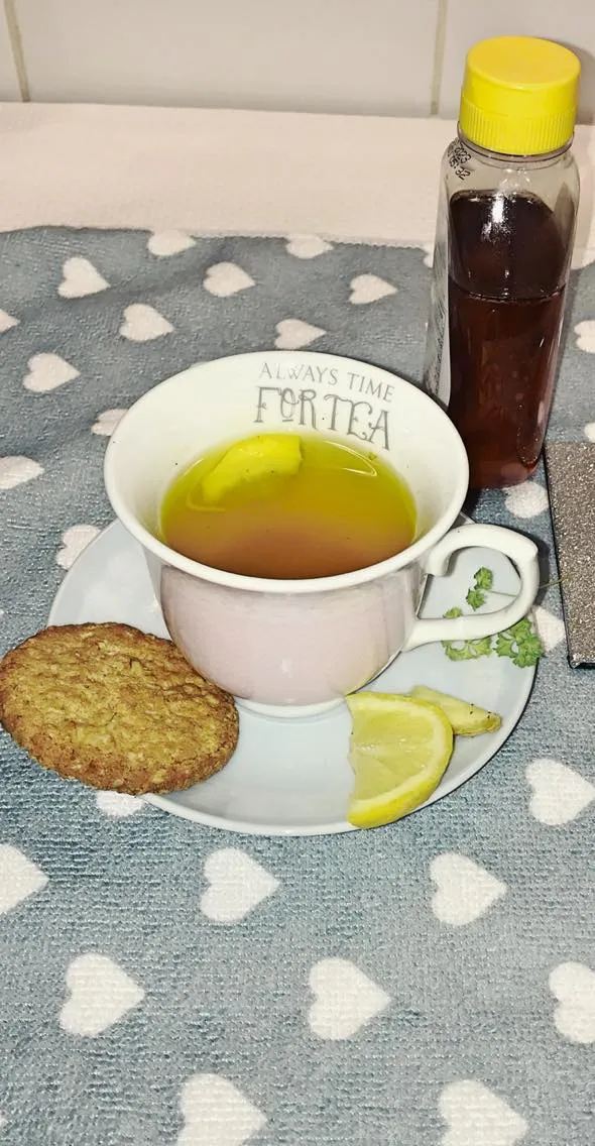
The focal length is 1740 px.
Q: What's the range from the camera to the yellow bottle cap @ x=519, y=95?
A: Its depth is about 519 mm.
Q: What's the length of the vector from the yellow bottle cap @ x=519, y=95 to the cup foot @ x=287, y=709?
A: Close to 197 mm.
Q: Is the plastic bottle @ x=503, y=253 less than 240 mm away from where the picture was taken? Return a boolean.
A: false
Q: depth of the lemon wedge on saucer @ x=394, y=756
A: 500 mm or so.
